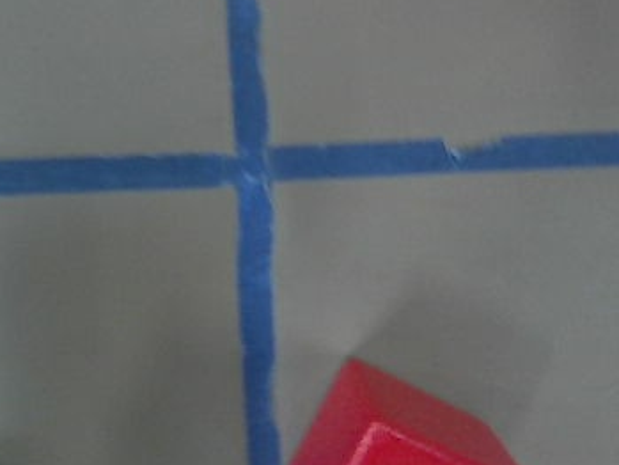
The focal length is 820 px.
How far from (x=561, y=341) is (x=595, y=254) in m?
0.028

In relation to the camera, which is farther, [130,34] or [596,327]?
[596,327]

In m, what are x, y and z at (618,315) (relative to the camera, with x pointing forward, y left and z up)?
(0.244, -0.092, -0.025)

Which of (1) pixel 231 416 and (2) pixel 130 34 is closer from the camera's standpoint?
(2) pixel 130 34

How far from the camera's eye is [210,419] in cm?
24.1

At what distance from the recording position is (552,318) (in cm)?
24.3

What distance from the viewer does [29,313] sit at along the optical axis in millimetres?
232

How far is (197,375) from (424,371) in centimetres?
6.7

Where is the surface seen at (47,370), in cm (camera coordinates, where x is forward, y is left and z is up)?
(23.5, 7.5, -3.9)

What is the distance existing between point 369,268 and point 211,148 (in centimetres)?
5.6

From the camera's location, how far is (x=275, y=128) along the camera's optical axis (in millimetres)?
228

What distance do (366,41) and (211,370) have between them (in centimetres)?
10.3

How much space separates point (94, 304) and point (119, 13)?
3.16 inches

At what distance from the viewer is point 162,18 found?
220mm

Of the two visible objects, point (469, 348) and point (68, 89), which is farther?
point (469, 348)

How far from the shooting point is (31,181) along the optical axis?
22.5 cm

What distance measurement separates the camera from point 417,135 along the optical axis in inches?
9.08

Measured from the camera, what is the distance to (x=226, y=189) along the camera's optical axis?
22.9cm

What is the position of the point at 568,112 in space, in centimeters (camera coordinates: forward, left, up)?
(23.3, -7.3, 3.4)

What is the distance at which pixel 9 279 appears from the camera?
9.04 inches

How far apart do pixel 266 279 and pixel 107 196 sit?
0.164 feet
